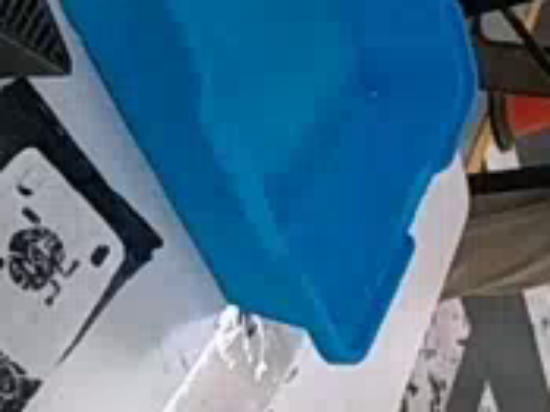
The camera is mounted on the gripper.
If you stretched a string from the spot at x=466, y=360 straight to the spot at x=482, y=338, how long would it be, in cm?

21.4 centimeters

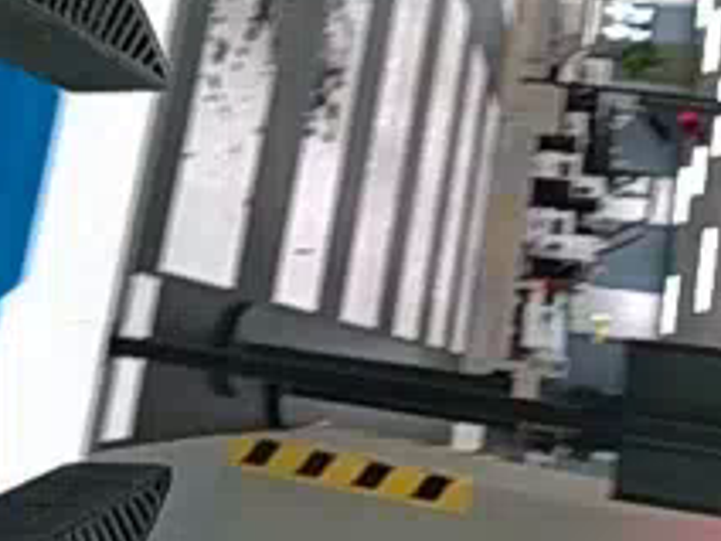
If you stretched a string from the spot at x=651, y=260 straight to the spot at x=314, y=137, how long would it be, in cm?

516.6 centimeters

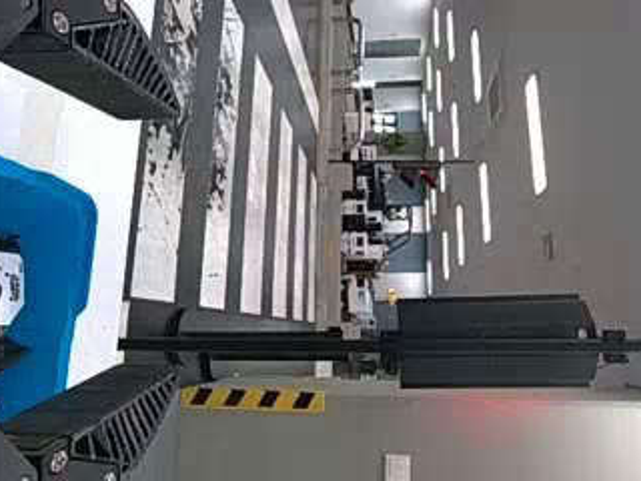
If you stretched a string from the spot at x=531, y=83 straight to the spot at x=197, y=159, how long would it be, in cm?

342.1 centimeters

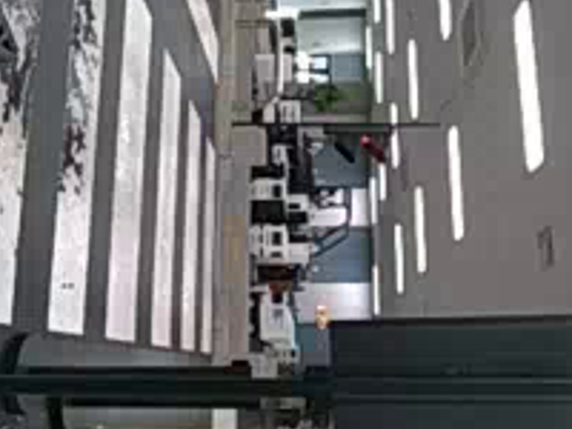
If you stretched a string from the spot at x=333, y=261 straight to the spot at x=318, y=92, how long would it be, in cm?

204.9 centimeters

